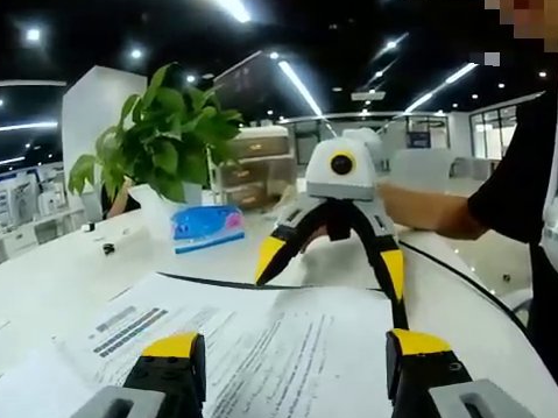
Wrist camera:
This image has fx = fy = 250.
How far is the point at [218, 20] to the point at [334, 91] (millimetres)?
3443 millimetres
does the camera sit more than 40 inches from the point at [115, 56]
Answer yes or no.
Yes
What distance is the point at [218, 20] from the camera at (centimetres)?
248.5 centimetres
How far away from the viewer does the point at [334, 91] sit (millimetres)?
5204 millimetres
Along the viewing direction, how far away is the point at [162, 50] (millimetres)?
2801 millimetres
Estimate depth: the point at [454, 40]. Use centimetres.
260.5 centimetres
